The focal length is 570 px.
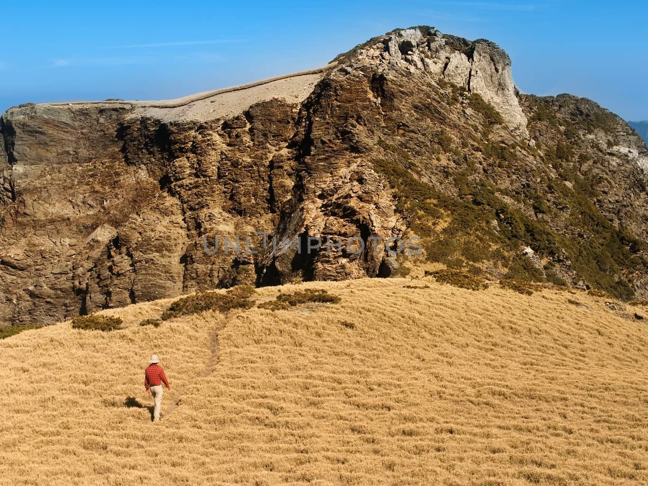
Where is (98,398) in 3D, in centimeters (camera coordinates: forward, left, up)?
(2083, 839, -576)

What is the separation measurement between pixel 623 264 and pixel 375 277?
115ft

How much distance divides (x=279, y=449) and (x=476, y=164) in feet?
166

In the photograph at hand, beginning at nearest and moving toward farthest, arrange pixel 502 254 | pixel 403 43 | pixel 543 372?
pixel 543 372
pixel 502 254
pixel 403 43

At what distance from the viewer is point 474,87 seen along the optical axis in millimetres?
72966

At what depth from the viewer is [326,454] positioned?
54.4 ft

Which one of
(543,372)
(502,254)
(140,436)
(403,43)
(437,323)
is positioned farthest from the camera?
(403,43)

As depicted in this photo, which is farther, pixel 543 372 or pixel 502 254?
pixel 502 254

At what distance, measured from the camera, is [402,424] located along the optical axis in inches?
740

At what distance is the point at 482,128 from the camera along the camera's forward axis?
67390mm

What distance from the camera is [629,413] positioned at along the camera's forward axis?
64.1 ft

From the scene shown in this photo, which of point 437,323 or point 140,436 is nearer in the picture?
point 140,436

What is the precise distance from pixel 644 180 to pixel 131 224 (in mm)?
68601

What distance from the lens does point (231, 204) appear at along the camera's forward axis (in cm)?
5873

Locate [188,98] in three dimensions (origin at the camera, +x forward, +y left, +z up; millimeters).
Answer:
(70438, 16986, 18052)

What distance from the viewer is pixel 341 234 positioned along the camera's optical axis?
47.0 metres

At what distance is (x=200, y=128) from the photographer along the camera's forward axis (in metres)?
62.5

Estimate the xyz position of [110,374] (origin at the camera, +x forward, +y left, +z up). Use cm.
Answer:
(2310, 879, -541)

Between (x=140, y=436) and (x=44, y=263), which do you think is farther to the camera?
(x=44, y=263)

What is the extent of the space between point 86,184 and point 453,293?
154ft

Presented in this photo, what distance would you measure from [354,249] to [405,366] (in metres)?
22.4

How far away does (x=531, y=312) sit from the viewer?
32.0 metres

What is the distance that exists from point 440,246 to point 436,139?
769 inches
